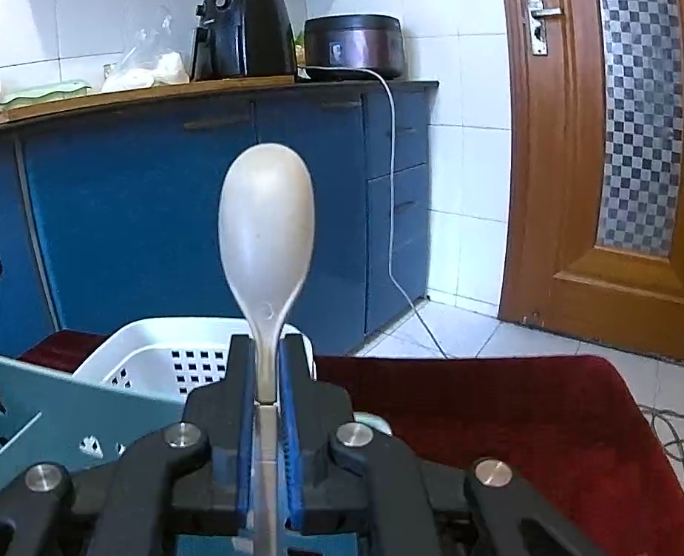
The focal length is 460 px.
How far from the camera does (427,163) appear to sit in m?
1.457

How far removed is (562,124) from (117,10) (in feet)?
4.270

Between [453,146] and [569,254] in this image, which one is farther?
[453,146]

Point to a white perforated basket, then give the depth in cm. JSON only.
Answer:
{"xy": [180, 349], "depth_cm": 27.9}

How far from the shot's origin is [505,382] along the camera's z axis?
34.4 centimetres

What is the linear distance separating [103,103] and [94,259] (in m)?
0.249

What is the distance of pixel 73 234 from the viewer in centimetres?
60.3

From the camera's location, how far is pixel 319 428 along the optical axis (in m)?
0.086

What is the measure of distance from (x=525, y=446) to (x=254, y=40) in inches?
41.27

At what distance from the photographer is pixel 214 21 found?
972 millimetres

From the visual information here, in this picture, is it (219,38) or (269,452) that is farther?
(219,38)

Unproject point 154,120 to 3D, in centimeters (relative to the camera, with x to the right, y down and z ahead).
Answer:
(-30.4, -25.8, 66.7)

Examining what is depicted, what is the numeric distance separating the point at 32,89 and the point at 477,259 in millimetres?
1437

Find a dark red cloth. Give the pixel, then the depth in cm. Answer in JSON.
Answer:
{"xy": [498, 423], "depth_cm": 30.2}

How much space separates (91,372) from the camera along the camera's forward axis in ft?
0.752

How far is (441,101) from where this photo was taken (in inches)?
54.75

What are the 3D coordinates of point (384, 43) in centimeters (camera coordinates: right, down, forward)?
(14.7, -68.4, 121.2)

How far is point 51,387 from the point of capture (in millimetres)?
133

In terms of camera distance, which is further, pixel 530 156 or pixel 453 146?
pixel 453 146

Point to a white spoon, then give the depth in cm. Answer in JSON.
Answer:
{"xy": [267, 223], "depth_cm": 13.6}
